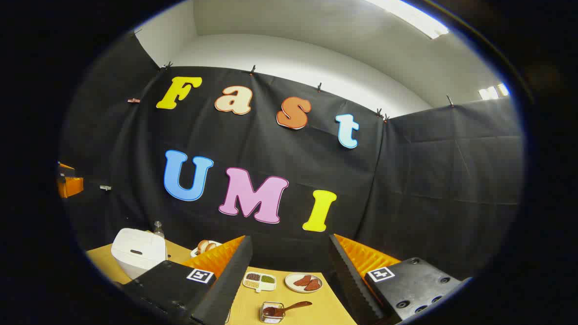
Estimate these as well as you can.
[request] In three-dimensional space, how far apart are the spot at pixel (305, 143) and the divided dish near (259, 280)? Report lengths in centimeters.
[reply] My estimate is 91.6 centimetres.
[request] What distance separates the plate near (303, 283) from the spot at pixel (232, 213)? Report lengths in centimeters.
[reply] It's about 58.3 centimetres.
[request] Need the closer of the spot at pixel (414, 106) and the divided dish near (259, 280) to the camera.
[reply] The divided dish near (259, 280) is in front.
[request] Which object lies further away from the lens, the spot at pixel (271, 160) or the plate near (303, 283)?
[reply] It's the spot at pixel (271, 160).
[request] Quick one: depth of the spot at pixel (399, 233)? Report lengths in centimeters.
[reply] 64.1 centimetres, roughly.
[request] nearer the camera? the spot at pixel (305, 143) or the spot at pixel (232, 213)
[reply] The spot at pixel (232, 213), I think.
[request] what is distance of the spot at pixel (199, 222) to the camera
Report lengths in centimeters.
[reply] I'd estimate 74.8 centimetres.
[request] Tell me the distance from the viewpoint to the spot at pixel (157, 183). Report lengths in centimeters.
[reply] Depth: 69.3 centimetres.
